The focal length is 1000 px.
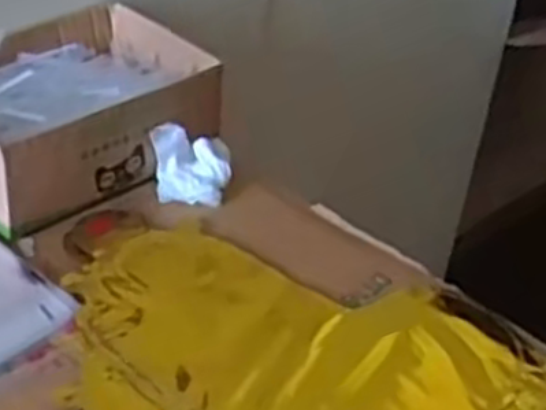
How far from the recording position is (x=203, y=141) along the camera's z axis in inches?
27.10

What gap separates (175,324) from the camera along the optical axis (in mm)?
577

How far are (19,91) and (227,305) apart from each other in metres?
0.21

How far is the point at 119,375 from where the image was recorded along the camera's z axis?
0.55 meters

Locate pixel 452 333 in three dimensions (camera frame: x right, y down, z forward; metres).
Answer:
(0.106, 0.076, 0.602)

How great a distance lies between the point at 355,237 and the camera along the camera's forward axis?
66.0 cm

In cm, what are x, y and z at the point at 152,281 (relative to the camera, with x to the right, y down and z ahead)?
(-7.2, 4.6, 60.0)

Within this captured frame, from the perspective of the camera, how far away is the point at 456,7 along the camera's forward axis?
1.45m

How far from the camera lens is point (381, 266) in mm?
642

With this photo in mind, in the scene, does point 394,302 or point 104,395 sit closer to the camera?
point 104,395

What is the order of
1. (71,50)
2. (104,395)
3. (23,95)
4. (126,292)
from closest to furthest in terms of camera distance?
(104,395) → (126,292) → (23,95) → (71,50)

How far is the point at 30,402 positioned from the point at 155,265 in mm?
119

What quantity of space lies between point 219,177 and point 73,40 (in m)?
0.17

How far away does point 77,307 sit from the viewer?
58.2 centimetres

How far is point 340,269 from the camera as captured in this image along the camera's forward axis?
0.65m

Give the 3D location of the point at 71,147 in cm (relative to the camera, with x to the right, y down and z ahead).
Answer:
(-12.7, -3.6, 62.5)

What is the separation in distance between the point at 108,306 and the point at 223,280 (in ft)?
0.23

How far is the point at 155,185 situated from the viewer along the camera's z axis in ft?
2.23

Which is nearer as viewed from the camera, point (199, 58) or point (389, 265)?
point (389, 265)

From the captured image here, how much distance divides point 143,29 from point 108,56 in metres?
0.03

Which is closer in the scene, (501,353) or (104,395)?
(104,395)

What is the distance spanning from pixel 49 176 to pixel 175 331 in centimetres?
13.2

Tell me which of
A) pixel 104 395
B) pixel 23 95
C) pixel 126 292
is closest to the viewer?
pixel 104 395
